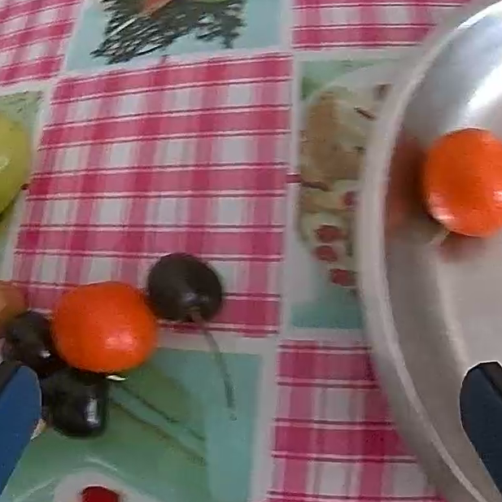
Seen from the camera, does reaching the dark fruit at (183, 290) from its left put the hand between the tangerine at (473, 176) and the dark fruit at (183, 290)?
(1) no
(2) yes
(1) no
If this camera image were flipped horizontally once, which side of the tangerine at (473, 176) would the dark fruit at (183, 290) be on: left or right?
(1) right
(2) left
(1) right
Printing this photo line by line beginning at the top, would the tangerine at (473, 176) start printing later than the dark fruit at (183, 290)?
(1) no
(2) yes
(1) no
If the photo is revealed on screen with an upward wipe, which of the dark fruit at (183, 290) or the tangerine at (473, 176) shows up first?
(1) the tangerine
(2) the dark fruit
(2) the dark fruit
